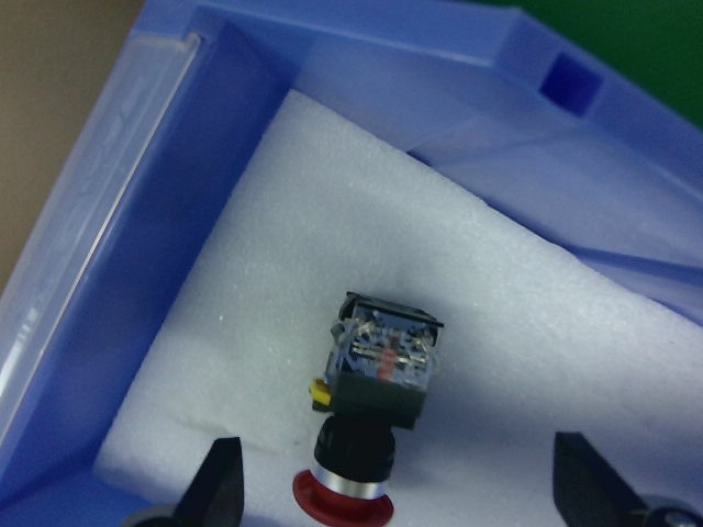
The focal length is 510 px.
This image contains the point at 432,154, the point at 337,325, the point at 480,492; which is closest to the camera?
the point at 432,154

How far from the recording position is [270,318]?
0.639ft

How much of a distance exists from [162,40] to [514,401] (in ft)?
0.592

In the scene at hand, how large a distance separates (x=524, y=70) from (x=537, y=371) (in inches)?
6.03

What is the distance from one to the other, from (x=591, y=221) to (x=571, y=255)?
5.9 centimetres

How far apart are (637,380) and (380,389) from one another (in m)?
0.113

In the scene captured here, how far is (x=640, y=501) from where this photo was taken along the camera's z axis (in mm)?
112

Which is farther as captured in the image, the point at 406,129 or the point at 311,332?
the point at 311,332

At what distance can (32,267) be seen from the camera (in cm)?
15.5

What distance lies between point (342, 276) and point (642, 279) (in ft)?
0.344

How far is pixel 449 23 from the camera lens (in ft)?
0.286

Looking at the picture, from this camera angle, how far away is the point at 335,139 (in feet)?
0.605

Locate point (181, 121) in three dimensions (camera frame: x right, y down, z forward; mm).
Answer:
(-51, -41, 147)

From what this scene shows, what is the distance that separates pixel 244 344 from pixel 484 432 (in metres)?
0.104

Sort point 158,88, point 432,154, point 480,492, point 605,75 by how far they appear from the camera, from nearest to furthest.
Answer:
1. point 605,75
2. point 158,88
3. point 432,154
4. point 480,492

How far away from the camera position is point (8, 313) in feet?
0.508

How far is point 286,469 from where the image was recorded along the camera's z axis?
0.677 feet

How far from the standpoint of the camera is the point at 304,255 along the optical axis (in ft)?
0.627

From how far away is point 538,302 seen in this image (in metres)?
0.202

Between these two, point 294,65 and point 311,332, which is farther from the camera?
point 311,332

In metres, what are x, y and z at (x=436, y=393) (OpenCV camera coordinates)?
(0.030, 0.052, 0.205)

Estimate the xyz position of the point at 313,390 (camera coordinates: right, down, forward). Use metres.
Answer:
(-0.018, 0.048, 0.194)
